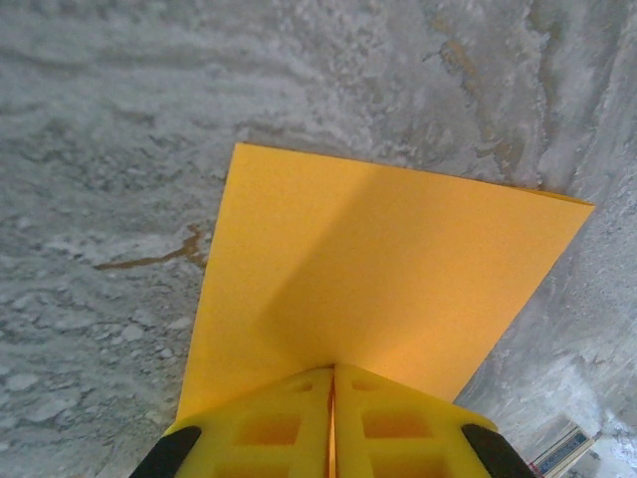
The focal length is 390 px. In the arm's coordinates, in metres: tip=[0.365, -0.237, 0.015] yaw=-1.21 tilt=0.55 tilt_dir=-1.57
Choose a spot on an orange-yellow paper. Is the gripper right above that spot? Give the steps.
Orange-yellow paper: at (394, 273)
Going straight down, the gripper lands at: (327, 384)
Error right in the image ≈ 0.015 m
Error up in the image ≈ 0.031 m
Image right, in the arm's axes = (cos(yaw), sin(yaw)) = (cos(-1.21), sin(-1.21)) = (0.353, -0.936)
Image up, in the arm's axes = (-sin(yaw), cos(yaw)) = (0.936, 0.353)
Move = error right × image right + error up × image up = 0.015 × (0.353, -0.936) + 0.031 × (0.936, 0.353) = (0.034, -0.003) m
Goal = tip + move = (0.365, -0.237) + (0.034, -0.003) = (0.399, -0.240) m
Distance to move = √(0.034² + (-0.003)²) = 0.034 m
Lined up (within 0.02 m)? 0.034 ≥ 0.02, so no
